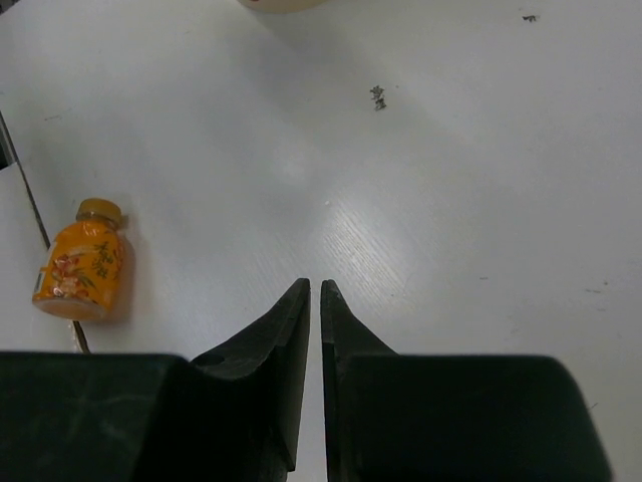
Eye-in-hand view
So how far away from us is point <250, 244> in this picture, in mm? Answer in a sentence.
In camera coordinates, point <250, 244> has a depth of 383 mm.

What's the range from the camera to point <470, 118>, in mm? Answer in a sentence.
In camera coordinates, point <470, 118> has a depth of 369 mm.

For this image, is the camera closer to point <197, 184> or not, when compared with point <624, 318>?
No.

